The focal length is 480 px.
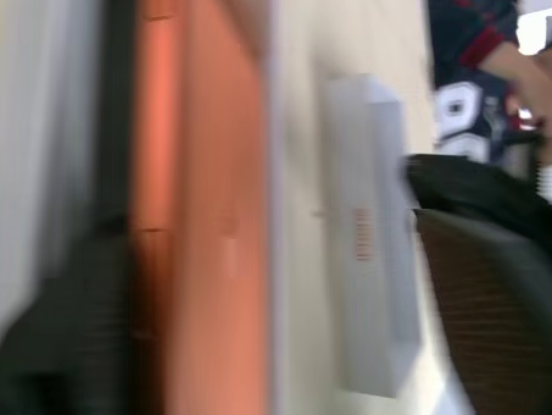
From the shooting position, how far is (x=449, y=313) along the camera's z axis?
89 mm

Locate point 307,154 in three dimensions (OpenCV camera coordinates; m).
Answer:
(0.017, -0.029, 0.264)

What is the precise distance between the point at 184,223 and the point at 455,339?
0.052 meters

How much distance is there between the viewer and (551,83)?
940 mm

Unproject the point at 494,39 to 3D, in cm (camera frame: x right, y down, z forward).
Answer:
(42.1, -32.6, 94.2)

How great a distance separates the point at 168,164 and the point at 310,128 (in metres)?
0.192

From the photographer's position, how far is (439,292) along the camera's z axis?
94mm

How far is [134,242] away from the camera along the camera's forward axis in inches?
3.22

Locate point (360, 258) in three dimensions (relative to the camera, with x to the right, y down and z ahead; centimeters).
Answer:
(4.9, 3.0, 29.0)

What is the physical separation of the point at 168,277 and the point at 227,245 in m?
0.041

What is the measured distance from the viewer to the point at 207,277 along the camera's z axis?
104 mm

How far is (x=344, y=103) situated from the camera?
30.1cm

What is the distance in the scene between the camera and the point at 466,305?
3.23 inches

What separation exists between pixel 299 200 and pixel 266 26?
0.337ft

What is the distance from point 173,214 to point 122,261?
13 mm

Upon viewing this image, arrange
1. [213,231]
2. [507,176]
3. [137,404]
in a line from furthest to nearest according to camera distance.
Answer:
[507,176] > [213,231] > [137,404]

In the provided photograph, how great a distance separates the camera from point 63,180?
100mm

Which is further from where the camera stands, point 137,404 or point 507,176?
point 507,176

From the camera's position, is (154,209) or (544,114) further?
(544,114)

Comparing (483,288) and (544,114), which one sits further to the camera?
(544,114)

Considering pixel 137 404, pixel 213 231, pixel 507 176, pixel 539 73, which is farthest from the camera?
pixel 539 73

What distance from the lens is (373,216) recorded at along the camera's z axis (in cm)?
29.0

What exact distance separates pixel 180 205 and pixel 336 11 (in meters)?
0.288
